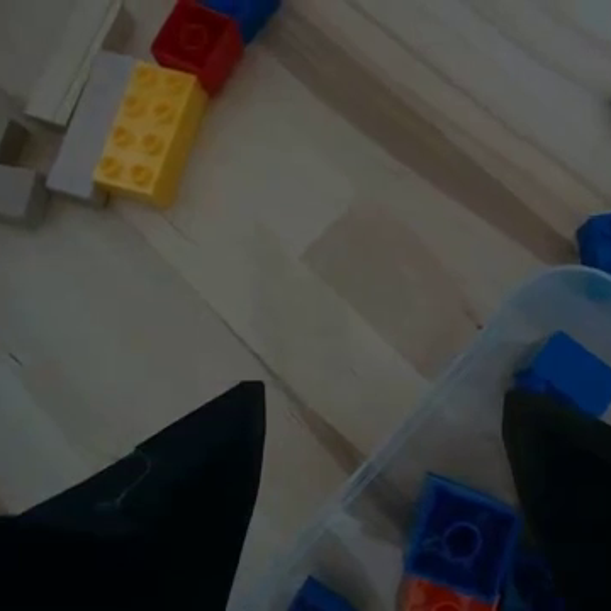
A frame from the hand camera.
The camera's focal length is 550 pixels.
which way from the yellow brick seen at (162, 107) are the jaws in the image, right or left? Right.
Is the small red block seen at (196, 48) to the right of the fingers? Nope.
Down or up in the image: which way moves the gripper away from the small red block seen at (196, 48)? Down.
do the fingertips undershoot the yellow brick seen at (162, 107) when the gripper goes 0.3m forward? Nope.
